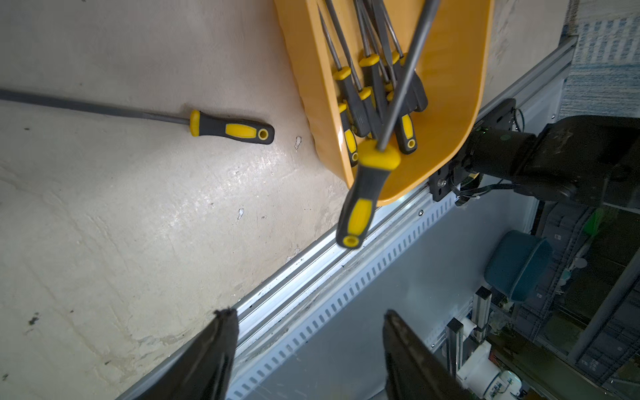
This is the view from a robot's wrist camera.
The z-distance from the camera to the spot at (457, 207) is 386mm.
In camera coordinates, the spot at (129, 373) has a depth of 202mm.
Relative to the camera, the spot at (223, 77) sits at a depth of 159mm.
In this photo, of the spot at (245, 129) and the spot at (307, 299), the more distant one is the spot at (307, 299).
